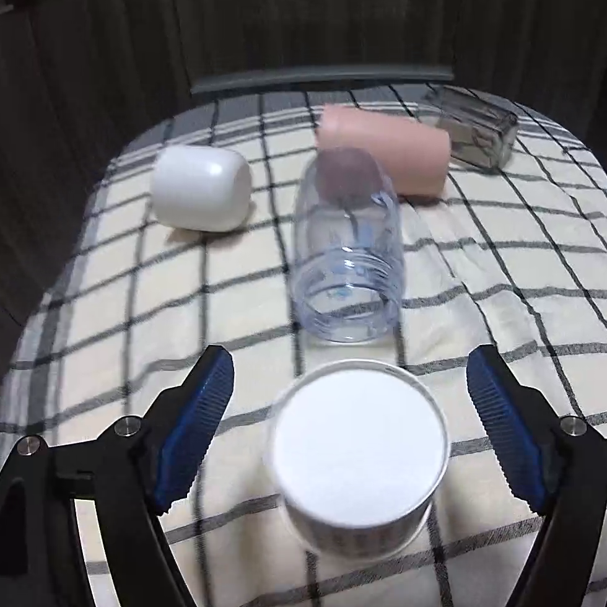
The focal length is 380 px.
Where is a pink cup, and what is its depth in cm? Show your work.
Position in the image: (410, 150)
Edges: (317, 138), (448, 166)
Apparent size = √((448 - 317)² + (166 - 138)²) = 134 px
Real size ≈ 10.6 cm
Distance from the camera = focal length · real size / apparent size = 380 · 10.6 / 134 = 30.1 cm
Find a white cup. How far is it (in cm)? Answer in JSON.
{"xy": [200, 187], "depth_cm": 25.6}
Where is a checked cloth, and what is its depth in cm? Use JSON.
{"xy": [534, 259], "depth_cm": 27.4}
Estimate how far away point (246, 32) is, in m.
0.67
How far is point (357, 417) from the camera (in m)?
0.10
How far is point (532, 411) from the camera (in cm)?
7.8
